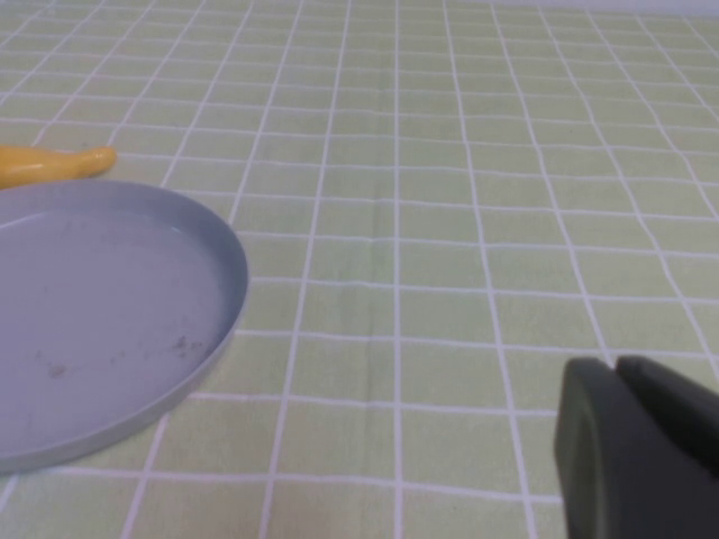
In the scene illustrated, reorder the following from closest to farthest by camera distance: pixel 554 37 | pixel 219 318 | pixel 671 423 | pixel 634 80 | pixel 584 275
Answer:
pixel 671 423 < pixel 219 318 < pixel 584 275 < pixel 634 80 < pixel 554 37

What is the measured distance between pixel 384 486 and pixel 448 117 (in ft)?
1.193

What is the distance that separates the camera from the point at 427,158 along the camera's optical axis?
499 mm

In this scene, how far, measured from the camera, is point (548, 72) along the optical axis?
0.645m

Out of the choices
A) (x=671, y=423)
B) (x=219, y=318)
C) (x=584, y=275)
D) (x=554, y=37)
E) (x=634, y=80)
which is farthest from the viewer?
(x=554, y=37)

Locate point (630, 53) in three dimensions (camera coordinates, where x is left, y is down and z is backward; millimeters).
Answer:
(-277, -234, -697)

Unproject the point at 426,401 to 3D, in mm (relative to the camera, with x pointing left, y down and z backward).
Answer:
(-31, 53, -310)

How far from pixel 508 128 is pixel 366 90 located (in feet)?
0.433

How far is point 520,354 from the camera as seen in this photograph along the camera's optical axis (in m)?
0.337

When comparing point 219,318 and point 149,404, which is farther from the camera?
point 219,318

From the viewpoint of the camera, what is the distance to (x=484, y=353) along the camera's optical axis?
13.27 inches

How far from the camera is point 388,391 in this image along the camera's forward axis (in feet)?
1.029

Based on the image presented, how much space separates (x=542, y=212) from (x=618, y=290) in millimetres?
83

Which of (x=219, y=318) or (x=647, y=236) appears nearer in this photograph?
(x=219, y=318)

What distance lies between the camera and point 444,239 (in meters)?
0.415

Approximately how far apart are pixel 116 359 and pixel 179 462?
6.7 cm

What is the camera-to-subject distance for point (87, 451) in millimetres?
276

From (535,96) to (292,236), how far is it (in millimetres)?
302

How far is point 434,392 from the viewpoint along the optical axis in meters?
0.315

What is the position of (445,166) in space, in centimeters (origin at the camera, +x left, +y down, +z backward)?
(-6.3, -8.5, -49.0)

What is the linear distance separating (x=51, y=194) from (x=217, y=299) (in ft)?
0.415

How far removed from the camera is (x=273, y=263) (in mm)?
389

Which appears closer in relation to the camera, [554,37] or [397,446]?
[397,446]
